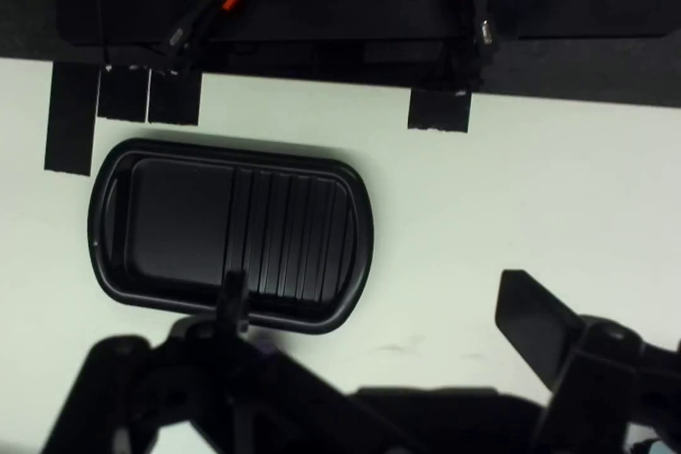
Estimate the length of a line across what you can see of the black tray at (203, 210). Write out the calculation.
Real size: about 26.1 cm
Edges: (88, 221), (371, 252)
Apparent size = sqrt((371 - 88)^2 + (252 - 221)^2) = 285 px
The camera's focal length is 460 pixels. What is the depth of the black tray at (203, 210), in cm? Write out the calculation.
Distance from the camera = focal length * real size / apparent size = 460 * 26.1 / 285 = 42.1 cm
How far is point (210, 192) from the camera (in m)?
0.432
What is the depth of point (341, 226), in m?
0.413
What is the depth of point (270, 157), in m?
0.411
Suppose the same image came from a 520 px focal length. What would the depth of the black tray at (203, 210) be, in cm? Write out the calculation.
Distance from the camera = focal length * real size / apparent size = 520 * 26.1 / 285 = 47.6 cm
